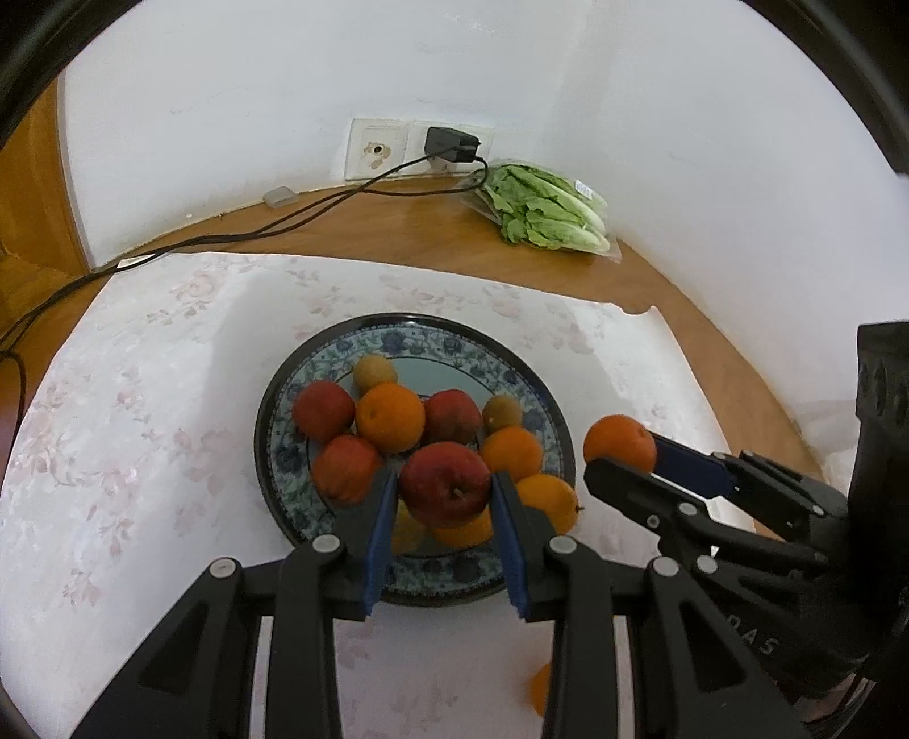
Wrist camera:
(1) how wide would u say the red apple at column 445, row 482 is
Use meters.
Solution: 0.030 meters.
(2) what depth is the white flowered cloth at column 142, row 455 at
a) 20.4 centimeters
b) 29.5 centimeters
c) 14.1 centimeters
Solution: c
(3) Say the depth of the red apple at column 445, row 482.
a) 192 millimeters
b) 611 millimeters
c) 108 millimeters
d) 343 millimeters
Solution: c
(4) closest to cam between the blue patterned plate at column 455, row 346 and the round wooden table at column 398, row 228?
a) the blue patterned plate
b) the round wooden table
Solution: a
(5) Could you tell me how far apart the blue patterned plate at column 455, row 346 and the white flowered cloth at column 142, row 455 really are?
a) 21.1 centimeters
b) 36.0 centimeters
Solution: a
